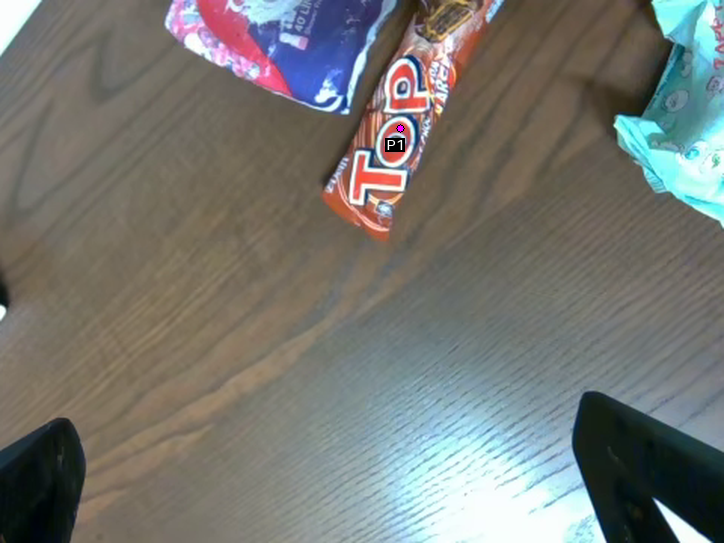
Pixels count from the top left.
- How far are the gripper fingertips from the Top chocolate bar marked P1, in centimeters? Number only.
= 23.5
